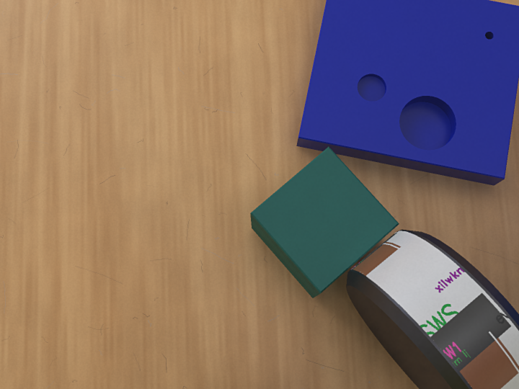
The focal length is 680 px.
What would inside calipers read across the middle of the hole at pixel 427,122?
1.1 in
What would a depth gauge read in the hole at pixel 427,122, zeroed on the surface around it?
0.3 in
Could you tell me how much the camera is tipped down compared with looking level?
79°
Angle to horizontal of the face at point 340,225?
0°
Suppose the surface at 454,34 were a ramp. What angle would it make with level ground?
0°
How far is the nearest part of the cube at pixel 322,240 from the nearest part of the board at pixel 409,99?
0.4 in
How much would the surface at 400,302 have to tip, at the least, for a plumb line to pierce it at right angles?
35°
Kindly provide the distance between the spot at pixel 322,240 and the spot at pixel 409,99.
3.5 in
